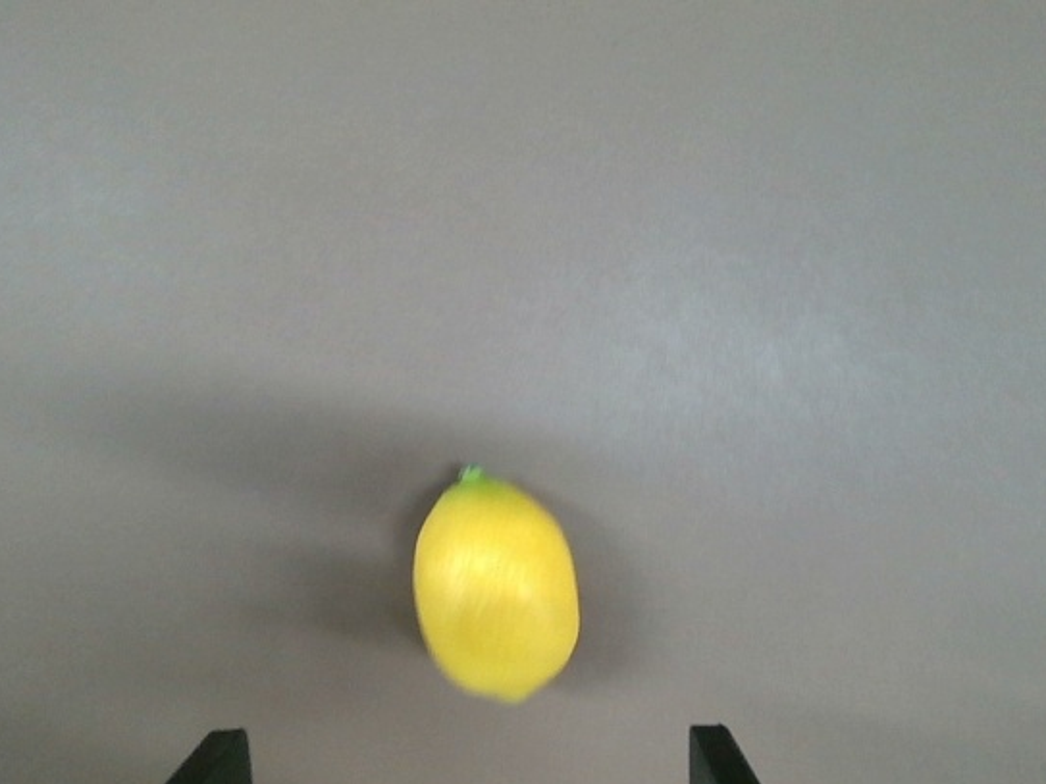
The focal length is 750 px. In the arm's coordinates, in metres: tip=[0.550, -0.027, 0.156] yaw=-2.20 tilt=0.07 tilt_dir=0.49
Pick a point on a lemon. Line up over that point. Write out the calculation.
Lemon: at (497, 601)
Going straight down, the gripper lands at: (505, 608)
Gap right in the picture ~ -0.003 m
Gap up in the picture ~ 0.002 m
Picture right, in the arm's axes = (cos(yaw), sin(yaw)) = (cos(-2.20), sin(-2.20)) = (-0.589, -0.808)
Picture up, in the arm's axes = (-sin(yaw), cos(yaw)) = (0.808, -0.589)
Move = gap right * picture right + gap up * picture up = -0.003 * (-0.589, -0.808) + 0.002 * (0.808, -0.589) = (0.003, 0.001) m
Target = tip + move = (0.550, -0.027) + (0.003, 0.001) = (0.553, -0.026) m
Length of the move = sqrt(0.003**2 + 0.001**2) = 0.003 m
Lined up already (within 0.02 m)? 0.003 < 0.02, so yes
